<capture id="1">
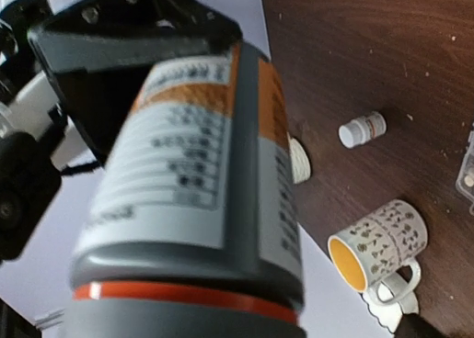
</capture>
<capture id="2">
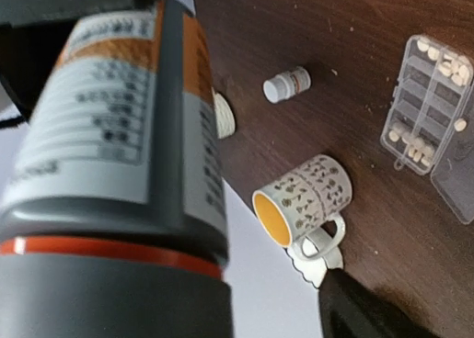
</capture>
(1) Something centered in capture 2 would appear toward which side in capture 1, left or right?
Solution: Right
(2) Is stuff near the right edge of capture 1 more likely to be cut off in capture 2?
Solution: No
